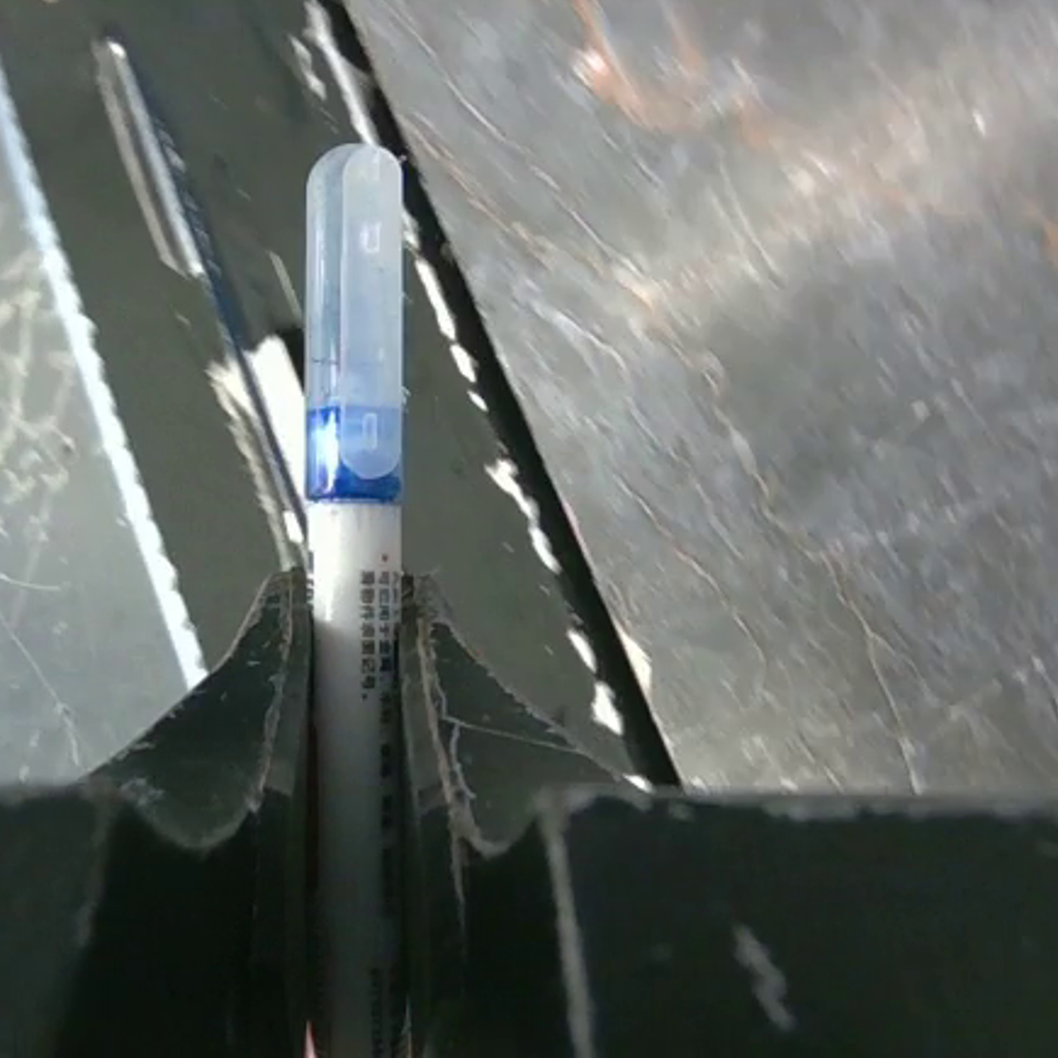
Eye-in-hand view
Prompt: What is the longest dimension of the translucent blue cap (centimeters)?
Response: 4.2 centimetres

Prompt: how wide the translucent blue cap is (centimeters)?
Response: 1.1 centimetres

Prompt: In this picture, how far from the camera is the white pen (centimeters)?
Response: 12.0 centimetres

